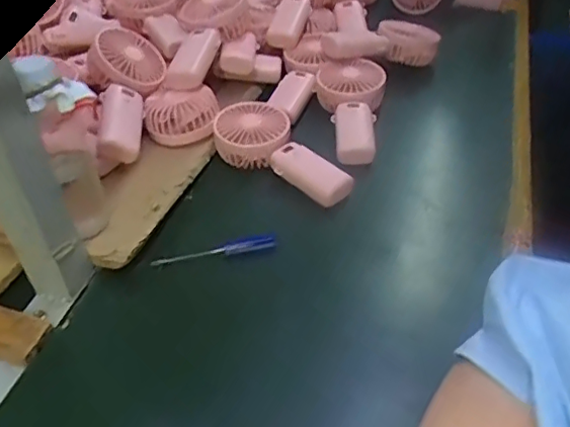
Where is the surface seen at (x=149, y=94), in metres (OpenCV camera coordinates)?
(-0.159, -0.139, 0.681)

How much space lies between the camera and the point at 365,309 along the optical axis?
1.730 ft

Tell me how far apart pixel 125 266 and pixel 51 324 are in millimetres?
82

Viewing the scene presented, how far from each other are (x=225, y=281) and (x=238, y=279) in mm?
13

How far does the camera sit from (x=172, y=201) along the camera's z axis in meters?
0.602

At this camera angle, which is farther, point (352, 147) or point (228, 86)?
point (228, 86)

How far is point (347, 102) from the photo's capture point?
69.6 cm

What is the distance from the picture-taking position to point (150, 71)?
2.237 ft

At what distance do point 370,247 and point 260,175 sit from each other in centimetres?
15.7

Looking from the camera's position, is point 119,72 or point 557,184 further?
point 557,184

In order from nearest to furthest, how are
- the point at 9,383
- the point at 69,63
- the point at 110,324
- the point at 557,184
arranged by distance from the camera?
the point at 9,383, the point at 110,324, the point at 69,63, the point at 557,184

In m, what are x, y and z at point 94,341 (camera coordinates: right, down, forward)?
(-0.168, 0.113, 0.509)

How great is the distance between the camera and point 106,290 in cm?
53.5

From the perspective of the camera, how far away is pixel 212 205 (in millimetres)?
619

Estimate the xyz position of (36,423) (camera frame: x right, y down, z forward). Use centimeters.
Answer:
(-19.8, 16.8, 46.1)

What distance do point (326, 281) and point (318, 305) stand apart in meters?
0.024

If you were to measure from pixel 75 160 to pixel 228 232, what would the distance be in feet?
0.526

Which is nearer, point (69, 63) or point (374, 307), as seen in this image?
point (374, 307)

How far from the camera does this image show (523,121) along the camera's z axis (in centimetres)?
70.5

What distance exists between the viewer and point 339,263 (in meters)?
0.554

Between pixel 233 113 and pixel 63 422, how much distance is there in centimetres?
37.3

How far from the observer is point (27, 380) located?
1.560 ft

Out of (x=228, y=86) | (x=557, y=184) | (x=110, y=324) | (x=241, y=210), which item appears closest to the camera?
(x=110, y=324)
